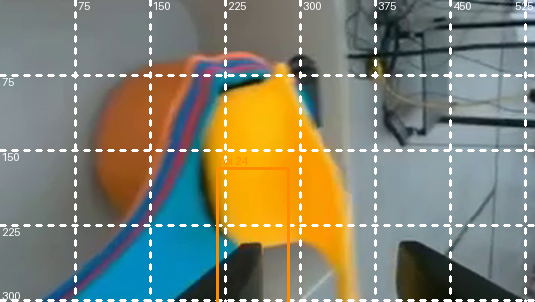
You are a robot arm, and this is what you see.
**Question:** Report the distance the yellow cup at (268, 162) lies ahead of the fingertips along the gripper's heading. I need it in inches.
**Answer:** 2.9

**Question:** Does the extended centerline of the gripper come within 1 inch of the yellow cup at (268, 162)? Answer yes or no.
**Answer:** yes

